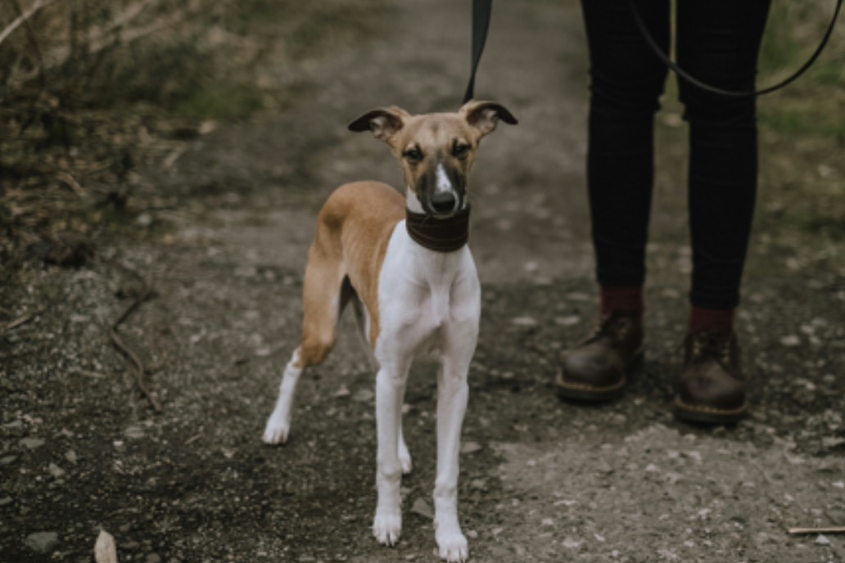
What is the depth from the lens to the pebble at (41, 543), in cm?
210.4
